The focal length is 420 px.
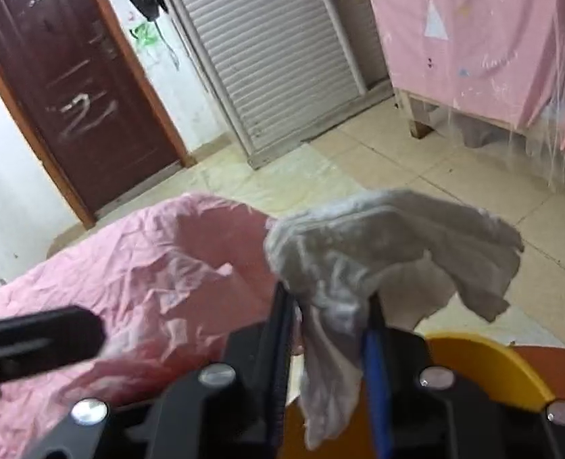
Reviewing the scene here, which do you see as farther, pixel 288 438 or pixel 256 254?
pixel 256 254

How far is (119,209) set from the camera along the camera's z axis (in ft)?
8.805

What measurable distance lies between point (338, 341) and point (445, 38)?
4.637 feet

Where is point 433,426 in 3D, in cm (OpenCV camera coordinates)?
(2.8, 3.9, 7.1)

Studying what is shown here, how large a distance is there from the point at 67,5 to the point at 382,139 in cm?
207.6

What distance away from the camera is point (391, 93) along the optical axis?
2262mm

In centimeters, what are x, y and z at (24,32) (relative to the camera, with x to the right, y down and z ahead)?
(-167.5, -119.3, 204.7)

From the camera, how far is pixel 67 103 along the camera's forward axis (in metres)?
2.347

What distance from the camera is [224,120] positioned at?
213.7 cm

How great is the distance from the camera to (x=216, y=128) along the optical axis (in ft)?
8.917

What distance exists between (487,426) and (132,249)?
1.126 ft

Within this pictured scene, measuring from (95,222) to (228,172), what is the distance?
1.087 meters

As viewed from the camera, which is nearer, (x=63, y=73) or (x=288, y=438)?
(x=288, y=438)

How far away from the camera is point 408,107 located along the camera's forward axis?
5.630 feet

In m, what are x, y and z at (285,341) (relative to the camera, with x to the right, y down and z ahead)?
(0.000, 0.026, 0.096)

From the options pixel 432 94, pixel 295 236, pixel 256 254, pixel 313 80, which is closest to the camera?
pixel 295 236

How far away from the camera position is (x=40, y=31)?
2.086m

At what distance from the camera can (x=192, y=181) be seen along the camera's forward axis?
2.519 meters

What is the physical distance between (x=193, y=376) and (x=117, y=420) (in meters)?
0.020

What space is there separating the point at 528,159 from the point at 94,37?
8.031 feet

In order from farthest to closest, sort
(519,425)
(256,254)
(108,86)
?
(108,86)
(256,254)
(519,425)

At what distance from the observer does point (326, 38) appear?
2.032 metres

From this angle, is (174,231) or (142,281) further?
(174,231)
